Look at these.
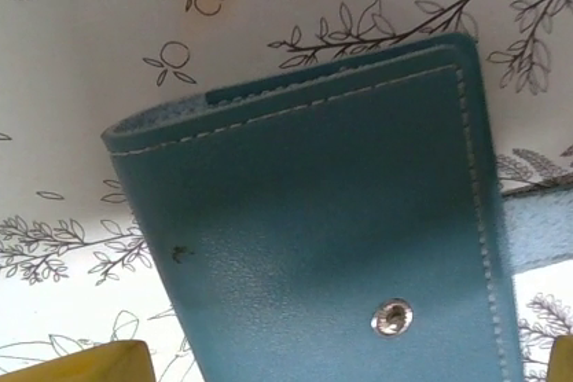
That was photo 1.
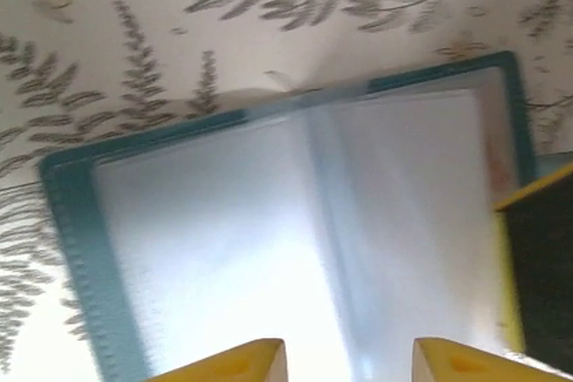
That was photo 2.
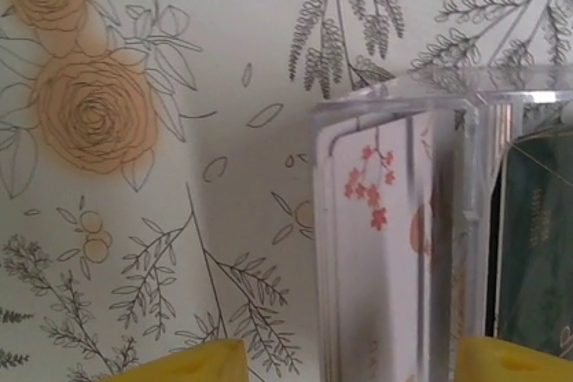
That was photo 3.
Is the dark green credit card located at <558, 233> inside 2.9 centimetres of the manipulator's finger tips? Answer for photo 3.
no
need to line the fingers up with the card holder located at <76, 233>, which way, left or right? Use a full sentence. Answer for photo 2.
Aligning the TCP with the card holder located at <76, 233> requires a shift to the left.
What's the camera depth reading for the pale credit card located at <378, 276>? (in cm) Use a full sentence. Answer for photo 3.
Measured from the camera, the pale credit card located at <378, 276> is 12.2 centimetres away.
